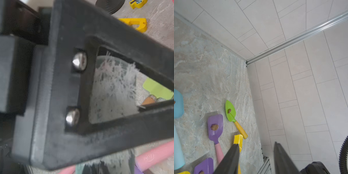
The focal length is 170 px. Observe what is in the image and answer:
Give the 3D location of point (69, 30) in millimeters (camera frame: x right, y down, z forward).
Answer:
(-7, -20, 65)

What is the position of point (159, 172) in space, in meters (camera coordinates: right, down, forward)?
(0.139, 0.152, 0.339)

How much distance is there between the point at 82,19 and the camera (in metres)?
0.07

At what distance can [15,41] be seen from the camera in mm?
66

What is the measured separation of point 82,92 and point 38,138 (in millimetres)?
24

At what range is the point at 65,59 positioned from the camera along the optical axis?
6.6cm

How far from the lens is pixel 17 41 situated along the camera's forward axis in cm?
6.6

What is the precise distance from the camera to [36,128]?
0.07m

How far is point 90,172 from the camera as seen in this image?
87mm

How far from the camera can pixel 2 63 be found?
6.8 centimetres

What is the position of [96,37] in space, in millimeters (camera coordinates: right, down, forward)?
(4, -19, 68)

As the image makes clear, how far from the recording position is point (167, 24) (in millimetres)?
462

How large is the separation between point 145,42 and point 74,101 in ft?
0.12

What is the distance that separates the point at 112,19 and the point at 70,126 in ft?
0.14

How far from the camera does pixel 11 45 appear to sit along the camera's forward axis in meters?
0.07
